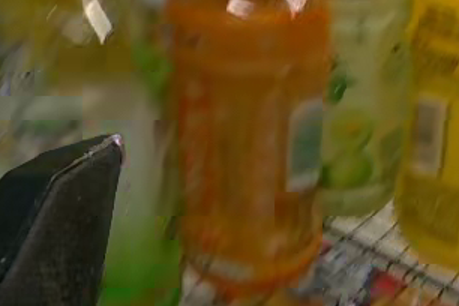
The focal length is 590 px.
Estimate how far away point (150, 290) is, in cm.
21.8
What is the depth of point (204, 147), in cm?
20.8
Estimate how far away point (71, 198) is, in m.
0.078
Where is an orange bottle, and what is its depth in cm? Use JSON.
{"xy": [246, 12], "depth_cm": 19.2}
